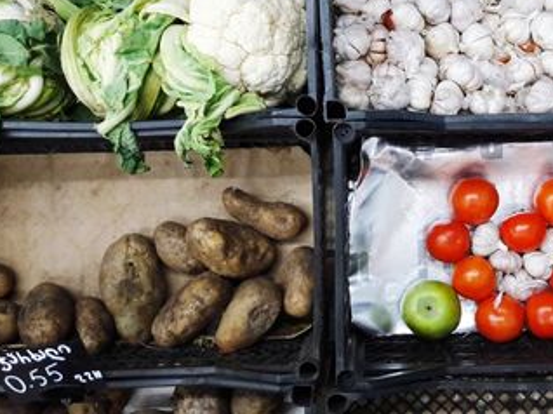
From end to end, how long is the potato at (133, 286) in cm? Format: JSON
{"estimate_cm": 14.8}

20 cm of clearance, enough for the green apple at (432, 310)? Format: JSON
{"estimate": true}

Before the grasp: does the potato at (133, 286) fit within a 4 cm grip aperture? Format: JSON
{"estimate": false}

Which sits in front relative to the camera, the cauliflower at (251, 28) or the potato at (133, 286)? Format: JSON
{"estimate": "cauliflower"}

